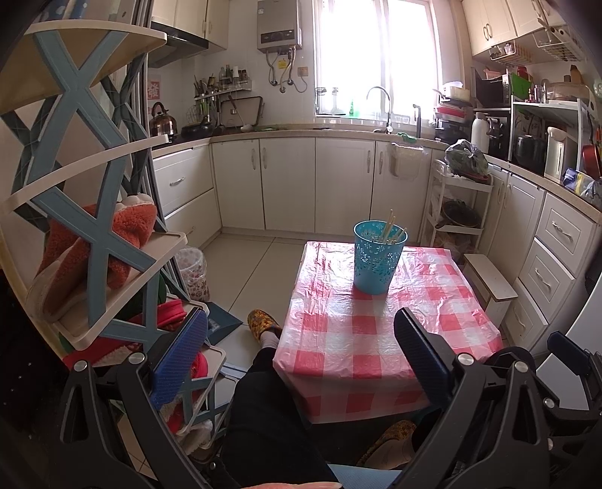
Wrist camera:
Of the blue basket at (378,260) and point (338,177), is the latter farther from the camera? Reply YES or NO.
=> YES
What's the range from the camera to the low table at (376,350)? Roughly is fine. Answer in a sentence.
=> The low table at (376,350) appears at a camera distance of 0.42 m.
Which is nearer in depth, point (271,328) or point (440,158)? Answer in a sentence.
=> In this photo, of point (271,328) and point (440,158), the one closer to the camera is point (271,328).
I'd like the distance from the camera to point (259,241). Roughly is fine. Answer in a sentence.
=> The range from the camera to point (259,241) is 1.70 m.
